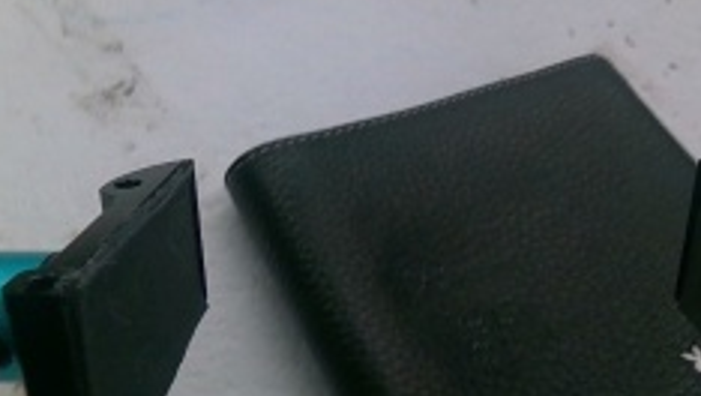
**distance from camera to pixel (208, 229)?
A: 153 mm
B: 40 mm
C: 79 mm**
A: 153 mm

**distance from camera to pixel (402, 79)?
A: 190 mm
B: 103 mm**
A: 190 mm

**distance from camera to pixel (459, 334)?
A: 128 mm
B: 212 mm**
A: 128 mm

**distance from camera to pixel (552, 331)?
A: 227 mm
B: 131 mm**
B: 131 mm

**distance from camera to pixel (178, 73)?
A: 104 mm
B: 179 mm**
B: 179 mm

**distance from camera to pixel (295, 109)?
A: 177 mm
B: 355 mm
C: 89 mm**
A: 177 mm

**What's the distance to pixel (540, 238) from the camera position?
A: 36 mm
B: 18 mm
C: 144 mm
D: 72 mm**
C: 144 mm

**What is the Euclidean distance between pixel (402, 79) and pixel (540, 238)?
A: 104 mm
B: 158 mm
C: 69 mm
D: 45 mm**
C: 69 mm

